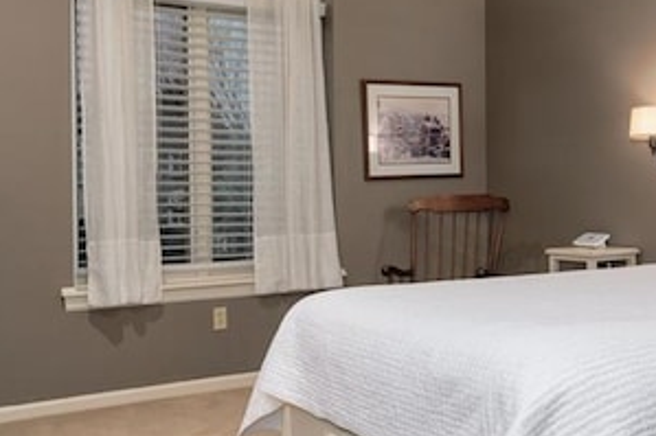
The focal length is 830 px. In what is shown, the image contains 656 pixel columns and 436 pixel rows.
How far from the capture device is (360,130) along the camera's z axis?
15.4 feet

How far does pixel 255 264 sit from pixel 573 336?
283 cm

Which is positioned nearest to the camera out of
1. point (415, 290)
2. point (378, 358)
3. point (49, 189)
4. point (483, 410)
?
point (483, 410)

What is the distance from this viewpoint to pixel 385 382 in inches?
84.6

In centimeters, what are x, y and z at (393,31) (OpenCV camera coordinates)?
(39, -108, 477)

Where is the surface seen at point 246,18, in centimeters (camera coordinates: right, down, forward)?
(-42, -108, 453)

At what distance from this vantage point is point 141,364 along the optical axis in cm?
426

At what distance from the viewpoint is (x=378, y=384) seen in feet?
7.14

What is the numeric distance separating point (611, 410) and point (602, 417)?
0.02 m

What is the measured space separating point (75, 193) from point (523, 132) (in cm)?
242

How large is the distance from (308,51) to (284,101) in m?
0.31

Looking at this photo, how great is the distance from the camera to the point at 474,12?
4.99 m

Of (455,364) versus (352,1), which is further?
(352,1)

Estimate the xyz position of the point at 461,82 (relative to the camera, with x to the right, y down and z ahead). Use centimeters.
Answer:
(82, -83, 497)

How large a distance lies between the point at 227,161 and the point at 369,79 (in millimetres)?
921

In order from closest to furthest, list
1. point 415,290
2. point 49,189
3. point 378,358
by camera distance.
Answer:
point 378,358 → point 415,290 → point 49,189

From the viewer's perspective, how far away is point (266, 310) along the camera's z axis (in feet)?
14.9

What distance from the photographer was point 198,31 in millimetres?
4458

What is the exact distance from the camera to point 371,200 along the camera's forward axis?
15.6 feet

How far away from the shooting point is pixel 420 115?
191 inches

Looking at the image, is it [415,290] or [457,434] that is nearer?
[457,434]

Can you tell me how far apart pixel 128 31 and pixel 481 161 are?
7.10 feet

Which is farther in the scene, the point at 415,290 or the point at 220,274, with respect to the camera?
the point at 220,274
